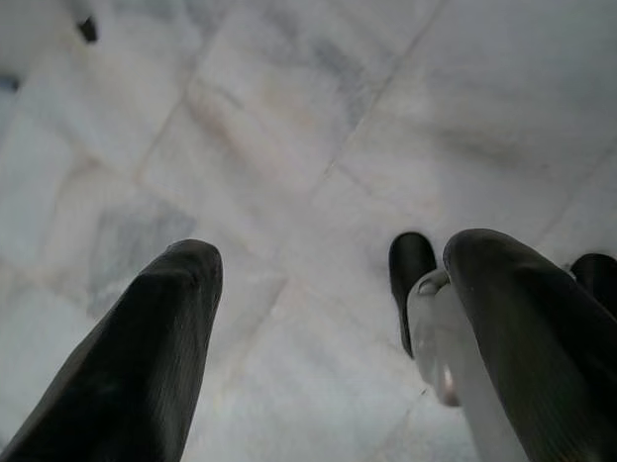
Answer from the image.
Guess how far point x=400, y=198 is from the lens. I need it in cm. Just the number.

61.7

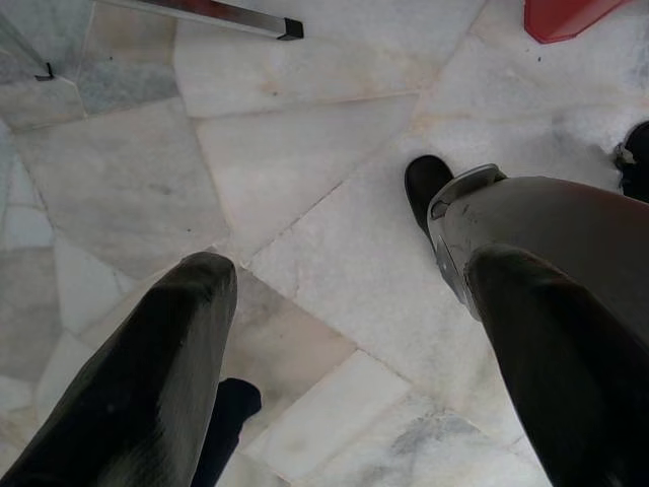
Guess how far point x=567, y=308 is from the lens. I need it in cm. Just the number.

6.8

